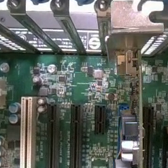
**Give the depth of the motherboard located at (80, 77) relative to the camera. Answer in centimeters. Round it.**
23 cm

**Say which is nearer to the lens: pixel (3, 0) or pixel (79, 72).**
pixel (3, 0)

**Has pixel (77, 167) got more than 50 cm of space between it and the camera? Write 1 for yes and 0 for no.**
0

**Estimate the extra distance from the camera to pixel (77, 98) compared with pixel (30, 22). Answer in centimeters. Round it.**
9 cm

